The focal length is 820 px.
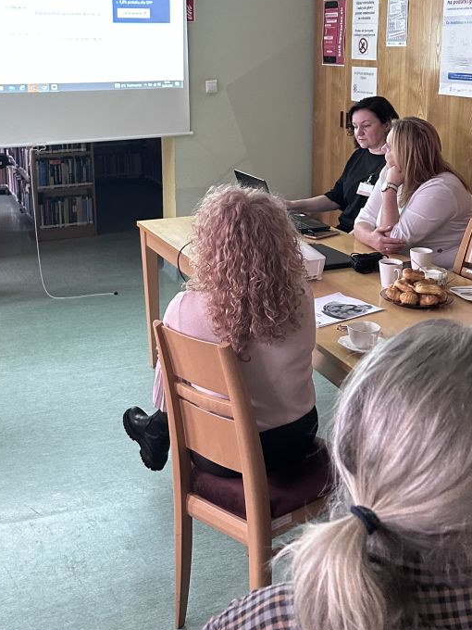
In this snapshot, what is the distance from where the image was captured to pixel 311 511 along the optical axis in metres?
2.18

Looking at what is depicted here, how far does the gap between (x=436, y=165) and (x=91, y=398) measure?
1.79 metres

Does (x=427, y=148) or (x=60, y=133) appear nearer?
(x=427, y=148)

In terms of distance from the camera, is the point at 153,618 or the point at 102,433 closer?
the point at 153,618

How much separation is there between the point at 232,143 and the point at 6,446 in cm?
289

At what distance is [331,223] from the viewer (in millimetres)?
4764

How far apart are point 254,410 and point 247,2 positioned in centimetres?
382

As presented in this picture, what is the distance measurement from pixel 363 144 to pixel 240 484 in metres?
2.39

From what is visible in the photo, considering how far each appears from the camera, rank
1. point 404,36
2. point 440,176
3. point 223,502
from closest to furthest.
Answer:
point 223,502 < point 440,176 < point 404,36

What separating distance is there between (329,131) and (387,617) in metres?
4.79

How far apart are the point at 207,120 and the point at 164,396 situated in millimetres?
3426

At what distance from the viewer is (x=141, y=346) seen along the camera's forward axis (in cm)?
423

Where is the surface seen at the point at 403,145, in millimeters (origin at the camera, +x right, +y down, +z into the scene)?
(692, -700, 3387)

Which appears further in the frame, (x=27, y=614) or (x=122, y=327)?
(x=122, y=327)

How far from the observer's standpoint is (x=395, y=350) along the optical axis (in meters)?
1.03

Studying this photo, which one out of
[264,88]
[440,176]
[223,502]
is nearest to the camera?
[223,502]

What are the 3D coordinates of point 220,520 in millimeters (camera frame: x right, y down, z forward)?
(-43, 512, 2176)

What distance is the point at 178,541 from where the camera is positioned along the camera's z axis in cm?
230

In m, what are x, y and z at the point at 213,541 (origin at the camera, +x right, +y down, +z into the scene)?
(-0.08, 0.71, 2.73)

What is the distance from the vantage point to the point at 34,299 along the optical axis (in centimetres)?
494

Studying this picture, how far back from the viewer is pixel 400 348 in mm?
1029

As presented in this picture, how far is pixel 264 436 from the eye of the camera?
215 centimetres

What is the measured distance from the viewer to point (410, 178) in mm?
3414
